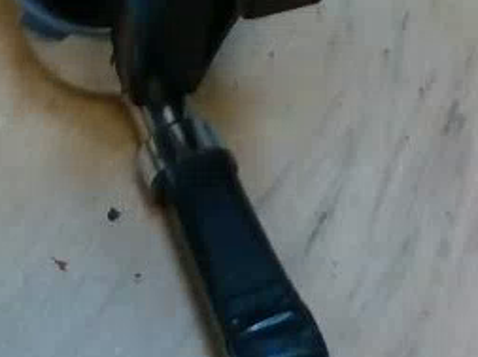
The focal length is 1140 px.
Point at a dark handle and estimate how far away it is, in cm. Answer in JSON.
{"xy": [276, 346], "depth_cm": 30.2}
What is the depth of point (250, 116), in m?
0.354
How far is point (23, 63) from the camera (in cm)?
35.3
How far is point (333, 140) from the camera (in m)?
0.354
